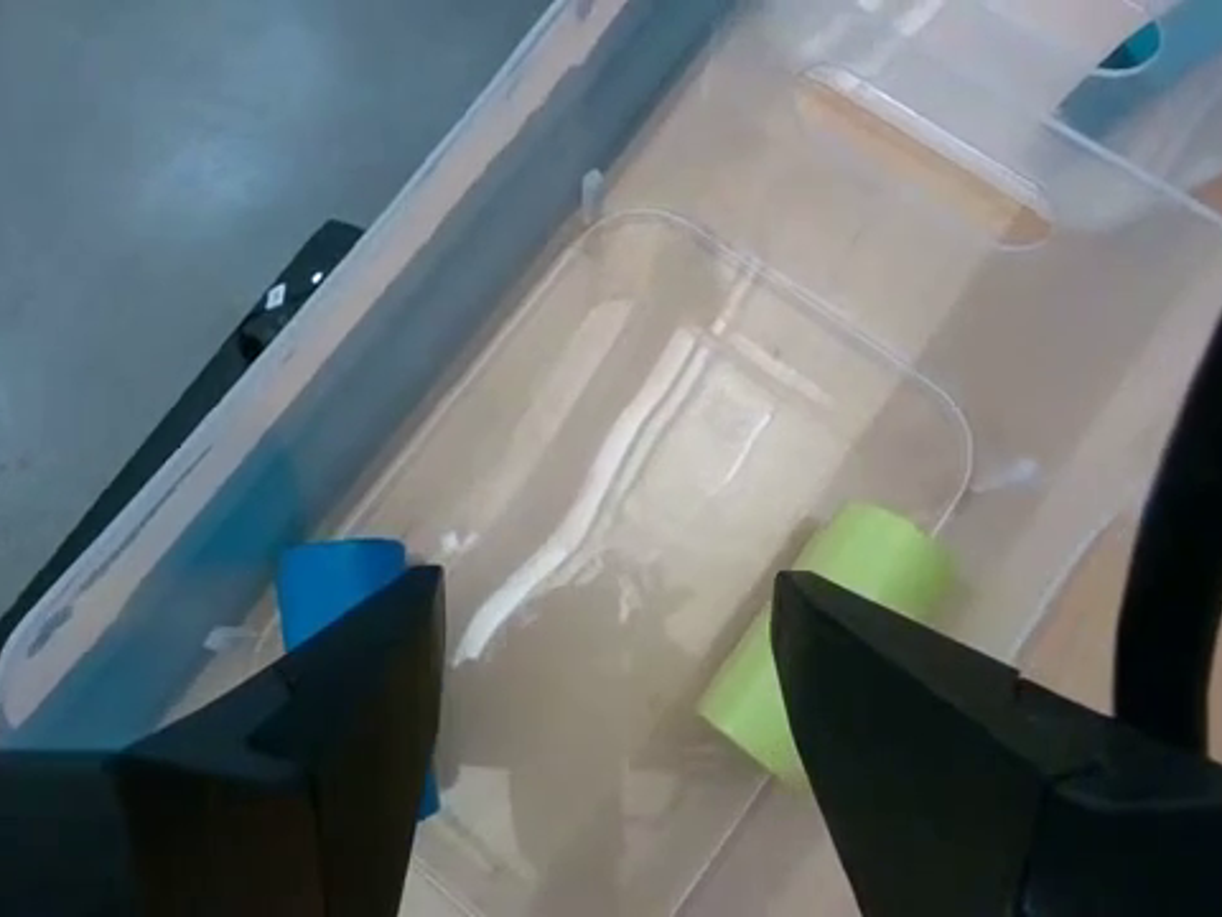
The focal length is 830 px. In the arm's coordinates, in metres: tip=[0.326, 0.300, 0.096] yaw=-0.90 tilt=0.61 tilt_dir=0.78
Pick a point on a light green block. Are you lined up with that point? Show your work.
Light green block: pixel (871, 551)
Where the gripper would land if it went straight down: (586, 644)
Offset right in the picture ~ 0.061 m
Offset up in the picture ~ 0.017 m
Picture right, in the arm's axes = (cos(yaw), sin(yaw)) = (cos(-0.90), sin(-0.90)) = (0.622, -0.783)
Picture up, in the arm's axes = (-sin(yaw), cos(yaw)) = (0.783, 0.622)
Move = offset right * picture right + offset up * picture up = 0.061 * (0.622, -0.783) + 0.017 * (0.783, 0.622) = (0.051, -0.037) m
New position = tip + move = (0.326, 0.300) + (0.051, -0.037) = (0.377, 0.263) m
Distance to move = sqrt(0.051**2 + (-0.037)**2) = 0.063 m
Lined up (within 0.02 m)? 0.063 >= 0.02, so no
